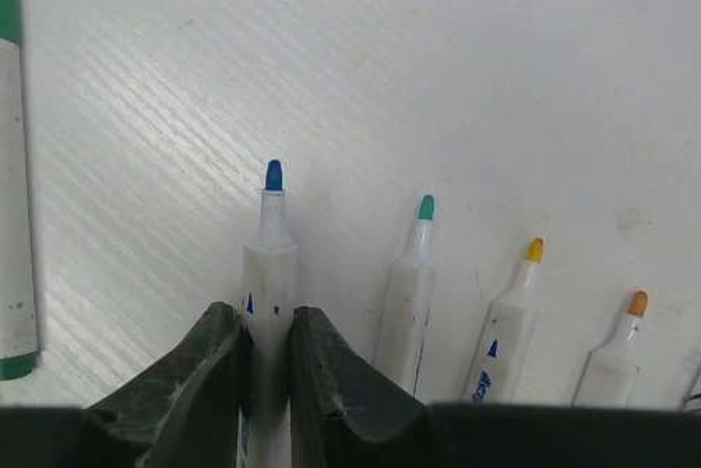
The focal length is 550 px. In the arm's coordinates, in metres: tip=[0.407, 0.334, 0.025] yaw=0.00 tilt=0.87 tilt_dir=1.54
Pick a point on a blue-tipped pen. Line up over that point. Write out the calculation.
Blue-tipped pen: pixel (274, 169)
Spot straight below the gripper: (266, 317)
Offset right in the image ≈ 0.002 m
Offset up in the image ≈ 0.040 m
Image right, in the arm's axes = (cos(yaw), sin(yaw)) = (cos(0.00), sin(0.00)) = (1.000, 0.000)
Image up, in the arm's axes = (-sin(yaw), cos(yaw)) = (0.000, 1.000)
Move = offset right * image right + offset up * image up = 0.002 * (1.000, 0.000) + 0.040 * (0.000, 1.000) = (0.002, 0.040) m
New position = tip + move = (0.407, 0.334) + (0.002, 0.040) = (0.409, 0.374) m
Length of the move = sqrt(0.002^2 + 0.040^2) = 0.040 m
Lined up to begin with (within 0.02 m)? 0.040 >= 0.02, so no
